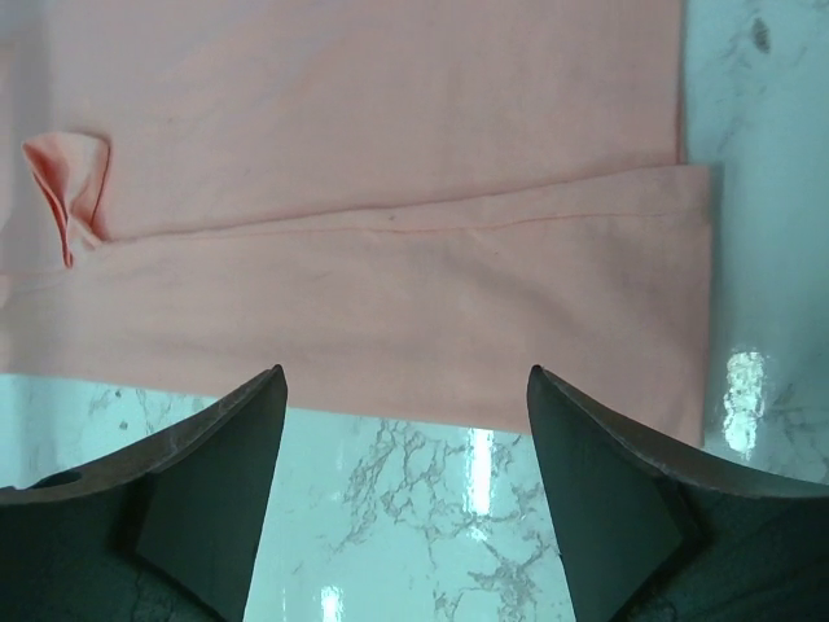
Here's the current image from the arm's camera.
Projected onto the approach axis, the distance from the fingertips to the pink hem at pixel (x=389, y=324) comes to 0.092 meters.
